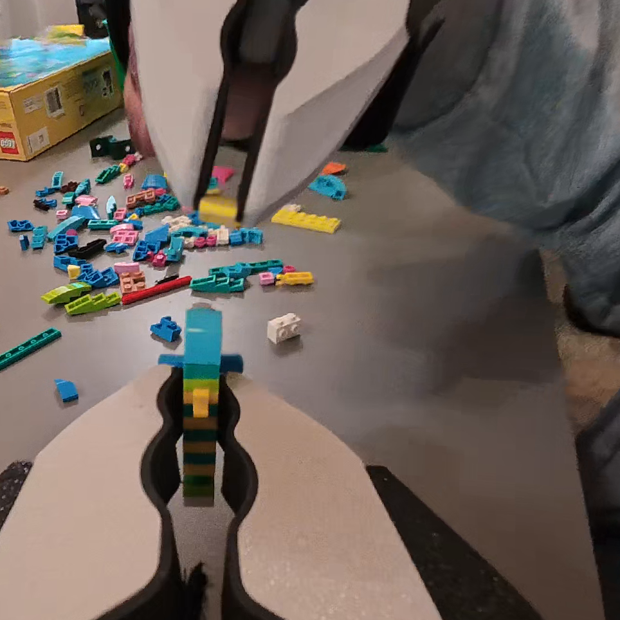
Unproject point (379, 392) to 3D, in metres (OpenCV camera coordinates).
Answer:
(0.031, 0.043, 0.259)

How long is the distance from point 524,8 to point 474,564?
243mm

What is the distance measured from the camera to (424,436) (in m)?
0.236

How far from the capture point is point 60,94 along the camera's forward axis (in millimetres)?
549

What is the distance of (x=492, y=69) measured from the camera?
266mm

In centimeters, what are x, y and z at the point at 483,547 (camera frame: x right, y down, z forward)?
(6.1, 8.8, 19.1)

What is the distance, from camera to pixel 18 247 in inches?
14.13

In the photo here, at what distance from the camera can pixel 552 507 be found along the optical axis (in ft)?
0.690

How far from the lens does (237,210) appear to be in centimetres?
11.8

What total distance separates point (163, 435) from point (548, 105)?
9.69 inches

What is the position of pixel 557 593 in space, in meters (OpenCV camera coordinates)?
(0.081, 0.097, 0.179)

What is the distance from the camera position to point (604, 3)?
278mm

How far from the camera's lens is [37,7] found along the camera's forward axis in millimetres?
3958

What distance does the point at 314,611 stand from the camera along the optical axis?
6.4cm
